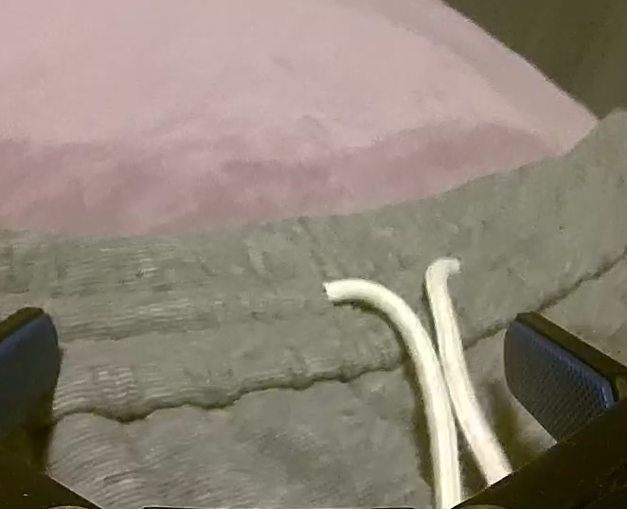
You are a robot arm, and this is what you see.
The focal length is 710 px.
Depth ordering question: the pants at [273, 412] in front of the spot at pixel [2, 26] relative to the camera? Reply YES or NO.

YES

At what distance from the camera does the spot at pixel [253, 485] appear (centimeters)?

The depth is 17.2 cm.

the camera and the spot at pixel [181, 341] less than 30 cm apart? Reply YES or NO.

YES

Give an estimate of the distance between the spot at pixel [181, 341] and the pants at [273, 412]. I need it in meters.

I'd say 0.032 m.

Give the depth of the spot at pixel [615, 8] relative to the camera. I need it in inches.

Close to 39.8 in.

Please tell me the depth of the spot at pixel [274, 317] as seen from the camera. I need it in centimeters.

21.0 cm.

